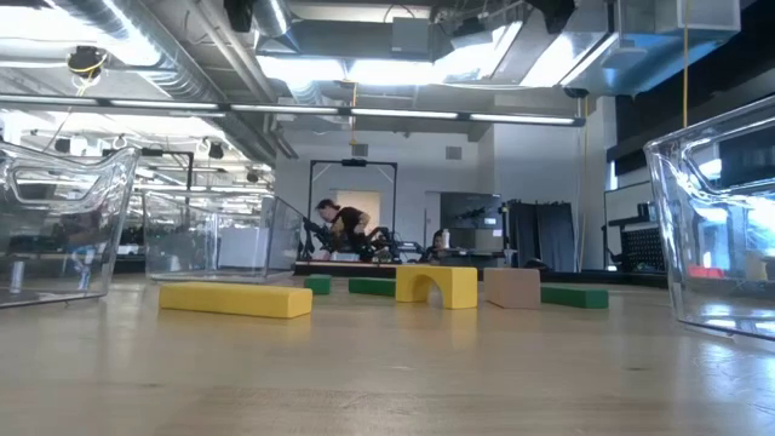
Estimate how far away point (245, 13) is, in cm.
42.2
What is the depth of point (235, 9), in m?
0.416
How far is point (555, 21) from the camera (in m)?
0.440
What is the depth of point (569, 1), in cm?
43.0
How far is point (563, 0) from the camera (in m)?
0.443
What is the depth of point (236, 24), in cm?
43.5
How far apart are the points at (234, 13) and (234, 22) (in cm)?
1.2
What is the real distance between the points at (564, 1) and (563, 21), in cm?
2.1
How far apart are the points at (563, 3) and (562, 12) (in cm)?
2.5
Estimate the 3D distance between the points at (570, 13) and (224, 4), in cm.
37.2
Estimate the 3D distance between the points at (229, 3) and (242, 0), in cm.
3.0
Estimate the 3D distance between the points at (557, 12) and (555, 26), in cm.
2.0
